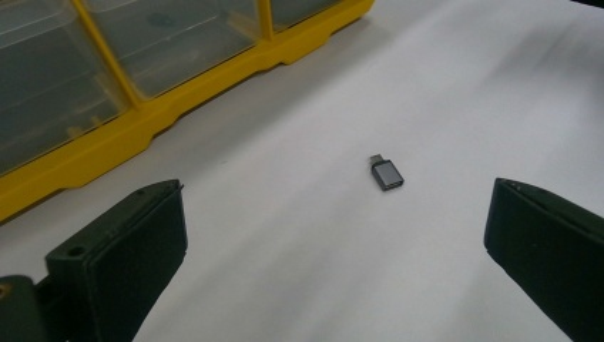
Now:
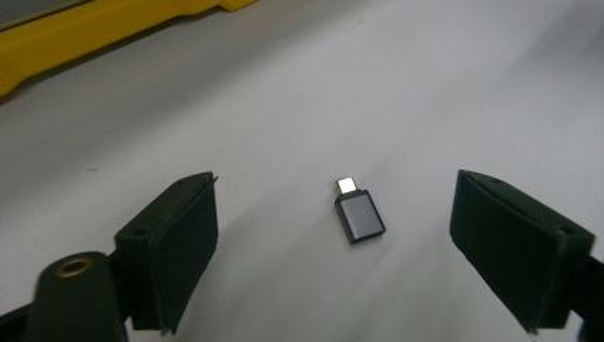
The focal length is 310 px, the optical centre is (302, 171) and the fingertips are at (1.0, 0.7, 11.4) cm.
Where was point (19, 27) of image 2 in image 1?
[169, 92]
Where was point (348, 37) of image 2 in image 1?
[367, 73]
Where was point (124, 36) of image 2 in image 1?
[226, 87]
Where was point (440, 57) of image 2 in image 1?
[433, 79]
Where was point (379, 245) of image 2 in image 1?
[401, 190]
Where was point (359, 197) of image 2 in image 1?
[385, 164]
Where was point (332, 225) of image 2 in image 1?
[371, 181]
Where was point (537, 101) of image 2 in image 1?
[504, 102]
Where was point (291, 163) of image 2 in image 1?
[341, 149]
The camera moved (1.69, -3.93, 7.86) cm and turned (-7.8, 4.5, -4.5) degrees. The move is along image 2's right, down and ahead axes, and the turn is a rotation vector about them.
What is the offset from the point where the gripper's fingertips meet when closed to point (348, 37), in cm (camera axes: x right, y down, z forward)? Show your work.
In image 1: (367, 73)
Lens distortion: small
With the camera's turn undone = (367, 73) rotated by (7.8, -4.5, 4.5) degrees = (354, 31)
Shift in x = 354 − 348 = 6 px, too small to triangulate
Depth ≈ 18.1 cm
Right of the camera = (x − centre x) × depth / focal length = (348 − 302) × 18.1 / 310 = 2.7 cm
Down from the camera = (y − centre y) × depth / focal length = (37 − 171) × 18.1 / 310 = -7.8 cm
Offset = (right, down, depth) − fingertips = (2.7, -7.8, 18.1) − (1.0, 0.7, 11.4) = (1.7, -8.5, 6.7) cm
If I closed now, would that point be between the fingertips? no
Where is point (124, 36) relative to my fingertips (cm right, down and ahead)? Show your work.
In image 1: (226, 87)
Lens distortion: small
With the camera's turn undone = (226, 87) rotated by (7.8, -4.5, 4.5) degrees = (204, 30)
Shift in x = 204 − 124 = 80 px
Pixels from centre = 204 − 302 = -98 px
Depth = (focal length × move right − pixels from centre × move ahead) / shift = (310 × 1.69 − (-98) × 7.86) / 80 = (523.9 − (-770.28)) / 80 = 1294.18 / 80 = 16.2 cm
Right of the camera ≈ -9.5 cm
Down from the camera ≈ -7.1 cm
Offset = (right, down, depth) − fingertips = (-9.5, -7.1, 16.2) − (1.0, 0.7, 11.4) = (-10.5, -7.8, 4.8) cm
If I closed now, would that point be between the fingertips? no
